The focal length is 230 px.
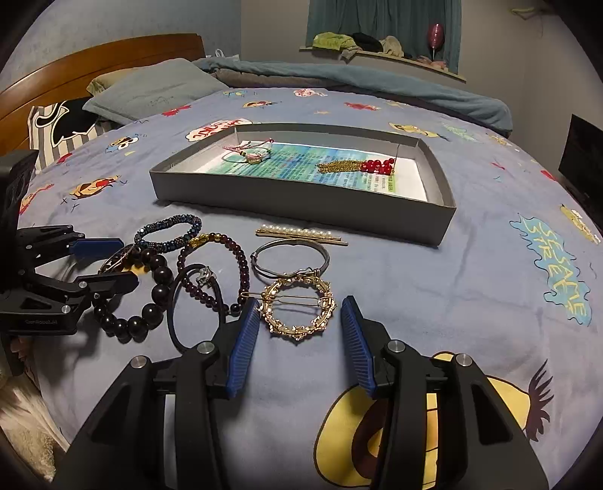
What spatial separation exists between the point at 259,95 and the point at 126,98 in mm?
557

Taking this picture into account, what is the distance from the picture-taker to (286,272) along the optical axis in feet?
0.46

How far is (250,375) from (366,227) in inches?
4.98

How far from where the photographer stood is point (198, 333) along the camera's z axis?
114 millimetres

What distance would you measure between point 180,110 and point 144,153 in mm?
409

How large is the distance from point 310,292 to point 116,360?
0.441 ft

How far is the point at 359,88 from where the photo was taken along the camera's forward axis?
0.91m

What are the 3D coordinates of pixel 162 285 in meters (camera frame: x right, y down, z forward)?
(-0.090, 0.025, 0.132)

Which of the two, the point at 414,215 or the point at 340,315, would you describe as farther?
the point at 414,215

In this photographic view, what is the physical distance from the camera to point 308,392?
0.300 ft

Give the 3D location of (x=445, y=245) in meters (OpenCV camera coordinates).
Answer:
(0.116, -0.001, 0.158)

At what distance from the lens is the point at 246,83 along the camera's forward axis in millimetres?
999

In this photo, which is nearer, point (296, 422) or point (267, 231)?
point (296, 422)

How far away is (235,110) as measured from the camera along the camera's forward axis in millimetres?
588

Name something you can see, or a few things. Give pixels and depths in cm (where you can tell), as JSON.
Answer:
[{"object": "pearl clip", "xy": [298, 232], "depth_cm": 16.9}, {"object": "gold ring-shaped hair clip", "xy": [298, 307]}, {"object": "thin bangle", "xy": [290, 260]}, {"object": "grey tray", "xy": [302, 202], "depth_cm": 17.1}]

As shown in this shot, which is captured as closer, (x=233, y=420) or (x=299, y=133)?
(x=233, y=420)

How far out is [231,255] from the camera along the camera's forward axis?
0.16m

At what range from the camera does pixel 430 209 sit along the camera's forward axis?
13.9 cm
